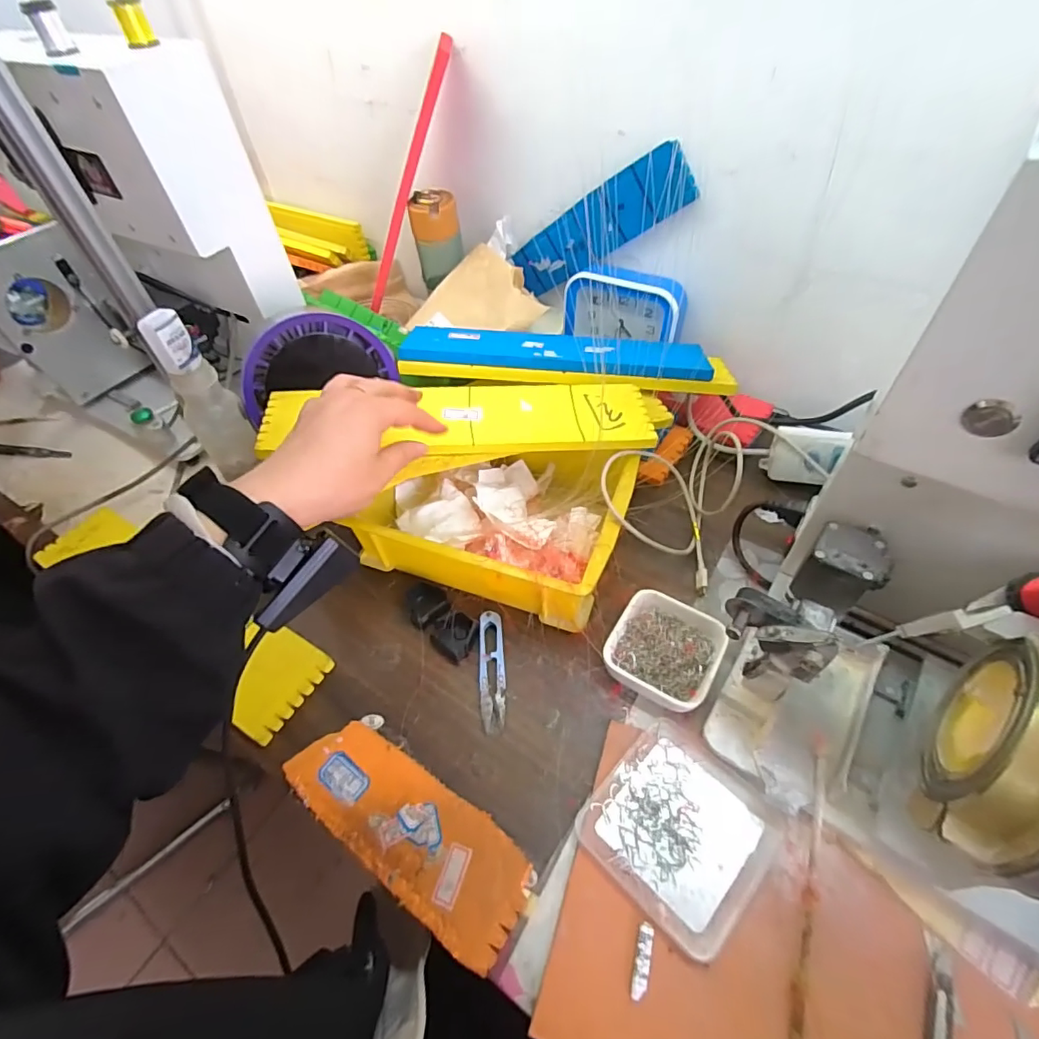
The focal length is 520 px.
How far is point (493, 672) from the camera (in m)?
0.430
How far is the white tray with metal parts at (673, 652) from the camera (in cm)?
42.2
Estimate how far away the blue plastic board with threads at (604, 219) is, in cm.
58.4
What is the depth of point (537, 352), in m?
0.551
